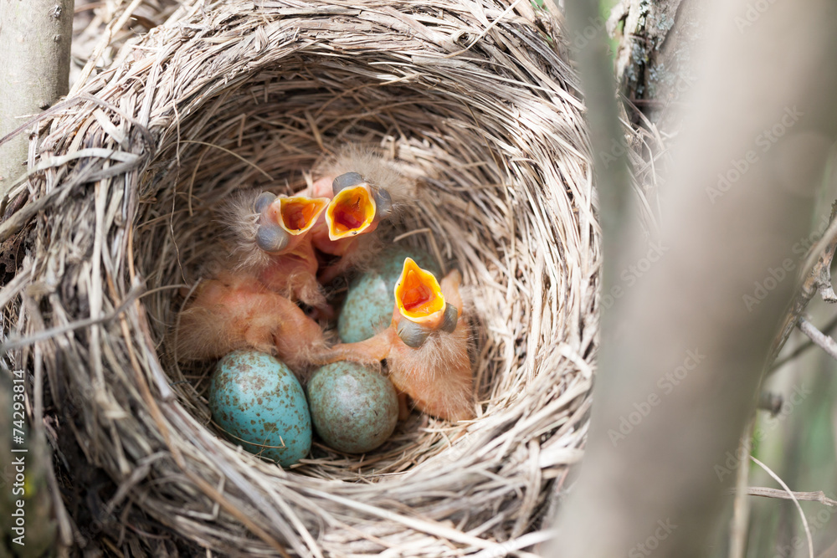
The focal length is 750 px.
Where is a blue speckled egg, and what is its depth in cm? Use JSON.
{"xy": [261, 406], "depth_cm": 15.8}
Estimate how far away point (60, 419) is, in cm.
13.0
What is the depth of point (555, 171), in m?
0.16
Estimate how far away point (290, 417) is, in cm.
16.1
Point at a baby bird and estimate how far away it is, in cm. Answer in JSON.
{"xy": [423, 345], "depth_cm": 17.1}
